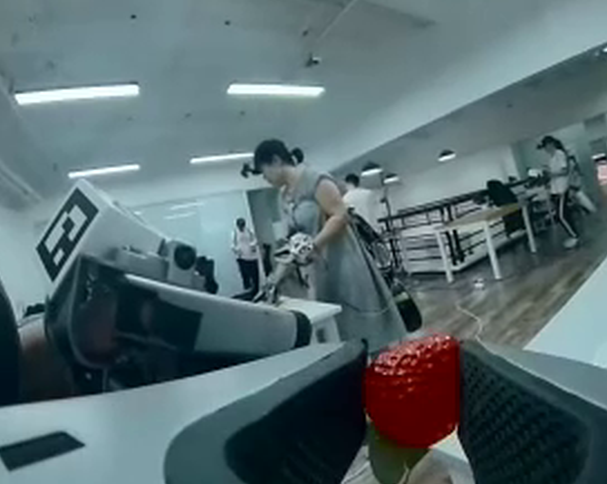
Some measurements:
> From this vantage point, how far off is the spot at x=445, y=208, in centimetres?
439.0
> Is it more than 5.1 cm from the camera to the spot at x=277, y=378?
Yes
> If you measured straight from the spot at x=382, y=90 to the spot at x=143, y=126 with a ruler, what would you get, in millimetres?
4333
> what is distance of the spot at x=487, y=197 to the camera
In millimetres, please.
4290
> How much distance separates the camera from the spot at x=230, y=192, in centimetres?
625.1
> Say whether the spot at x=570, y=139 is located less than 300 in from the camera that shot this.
Yes
